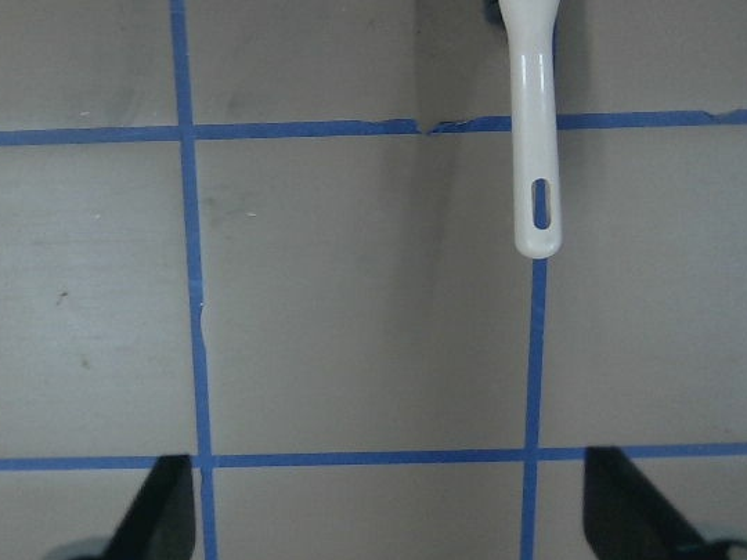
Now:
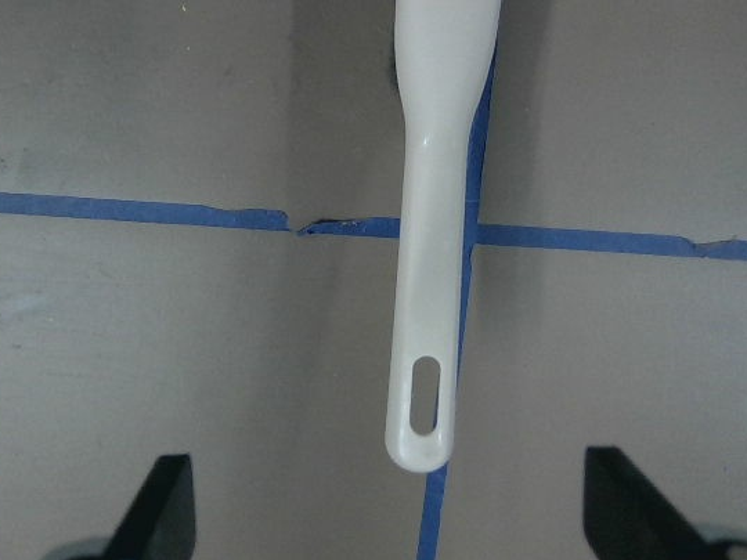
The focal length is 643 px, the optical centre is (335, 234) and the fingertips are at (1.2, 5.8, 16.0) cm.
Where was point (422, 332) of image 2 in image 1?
[536, 165]
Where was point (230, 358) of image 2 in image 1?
[381, 231]
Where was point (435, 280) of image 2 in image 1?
[540, 132]
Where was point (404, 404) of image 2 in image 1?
[527, 211]
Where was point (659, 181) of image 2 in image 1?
[681, 72]
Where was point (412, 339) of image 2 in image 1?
[529, 170]
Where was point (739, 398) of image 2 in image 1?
out of view
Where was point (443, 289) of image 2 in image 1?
[546, 138]
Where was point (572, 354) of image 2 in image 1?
[630, 203]
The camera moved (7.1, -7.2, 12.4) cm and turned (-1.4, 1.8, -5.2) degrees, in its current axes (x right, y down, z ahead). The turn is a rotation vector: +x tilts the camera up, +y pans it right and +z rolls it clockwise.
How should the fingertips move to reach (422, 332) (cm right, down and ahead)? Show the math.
Same point in image 1: (536, 165)
Lens distortion: small
Corrected for the turn = (536, 165) rotated by (1.4, -1.8, 5.2) degrees = (521, 167)
Shift in y = 167 - 332 = -165 px
Pixels from centre = 167 - 234 = -67 px
Depth = (focal length * move down - pixels from centre * move ahead) / shift = (643 * (-7.2) - (-67) * 12.4) / (-165) = (-4629.6 - (-830.8)) / (-165) = -3798.8 / (-165) = 23.0 cm
Right of the camera = (x - centre x) * depth / focal length = (422 - 335) * 23.0 / 643 = 3.1 cm
Down from the camera = (y - centre y) * depth / focal length = (332 - 234) * 23.0 / 643 = 3.5 cm
Offset = (right, down, depth) - fingertips = (3.1, 3.5, 23.0) - (1.2, 5.8, 16.0) = (1.9, -2.3, 7.0) cm
Between the fingers? no
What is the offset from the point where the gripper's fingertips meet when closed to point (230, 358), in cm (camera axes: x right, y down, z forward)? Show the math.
Same point in image 1: (381, 231)
Lens distortion: small
Corrected for the turn = (381, 231) rotated by (1.4, -1.8, 5.2) degrees = (362, 219)
Shift in y = 219 - 358 = -139 px
Pixels from centre = 219 - 234 = -15 px
Depth = (focal length * move down - pixels from centre * move ahead) / shift = (643 * (-7.2) - (-15) * 12.4) / (-139) = (-4629.6 - (-186)) / (-139) = -4443.6 / (-139) = 32.0 cm
Right of the camera = (x - centre x) * depth / focal length = (230 - 335) * 32.0 / 643 = -5.2 cm
Down from the camera = (y - centre y) * depth / focal length = (358 - 234) * 32.0 / 643 = 6.2 cm
Offset = (right, down, depth) - fingertips = (-5.2, 6.2, 32.0) - (1.2, 5.8, 16.0) = (-6.4, 0.4, 16.0) cm
Between the fingers? no
